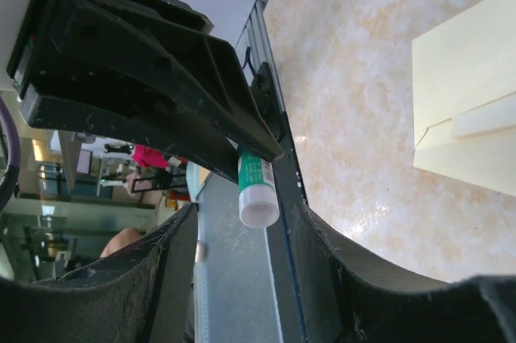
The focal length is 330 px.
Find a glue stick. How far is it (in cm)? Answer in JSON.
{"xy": [258, 191], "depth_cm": 16.1}
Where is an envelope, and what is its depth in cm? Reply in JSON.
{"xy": [493, 59], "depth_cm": 24.6}
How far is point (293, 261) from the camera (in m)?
0.471
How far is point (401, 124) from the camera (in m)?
0.321
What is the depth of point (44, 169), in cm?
445.6
